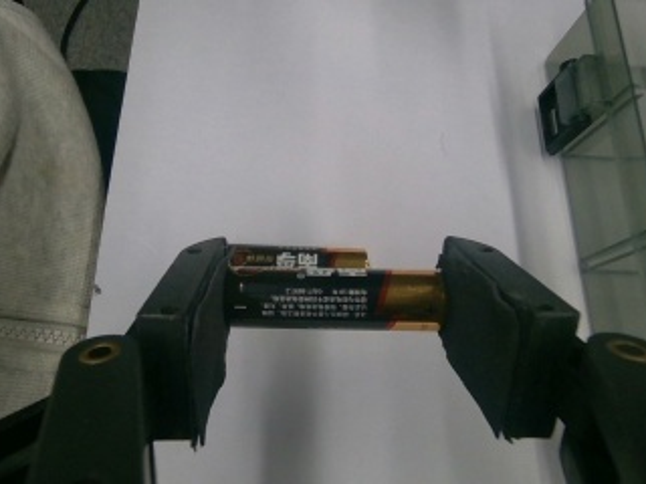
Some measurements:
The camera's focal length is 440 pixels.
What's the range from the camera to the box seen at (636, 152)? 5.6 inches
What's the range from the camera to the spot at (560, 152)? 7.3 inches
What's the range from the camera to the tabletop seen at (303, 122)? 7.1 inches
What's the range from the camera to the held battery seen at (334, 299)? 3.3 inches
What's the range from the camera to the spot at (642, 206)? 5.5 inches
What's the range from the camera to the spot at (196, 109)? 7.0 inches
